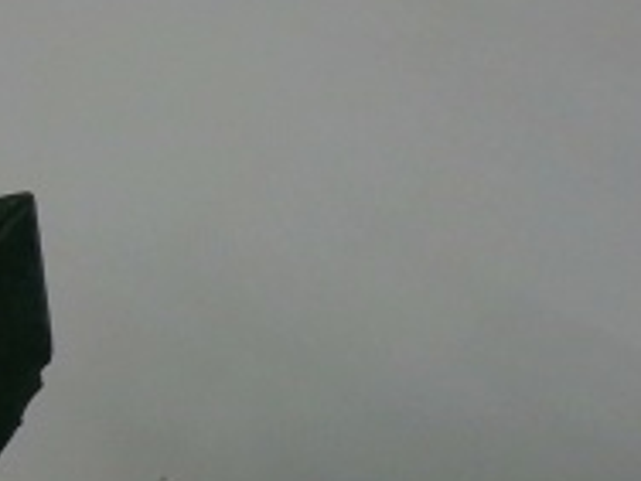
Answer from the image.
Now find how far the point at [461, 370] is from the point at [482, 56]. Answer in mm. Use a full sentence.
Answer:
A straight line from the point at [482, 56] to the point at [461, 370] would be 111 mm long.
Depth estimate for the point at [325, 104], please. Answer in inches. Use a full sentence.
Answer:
The point at [325, 104] has a depth from the camera of 8.4 in.
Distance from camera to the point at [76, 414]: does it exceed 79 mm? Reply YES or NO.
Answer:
YES
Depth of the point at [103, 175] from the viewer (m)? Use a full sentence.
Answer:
The camera is separated from the point at [103, 175] by 0.195 m.
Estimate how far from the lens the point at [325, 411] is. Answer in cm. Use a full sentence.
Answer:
From where the picture was taken, the point at [325, 411] is about 15.6 cm away.
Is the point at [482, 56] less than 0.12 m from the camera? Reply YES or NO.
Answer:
NO
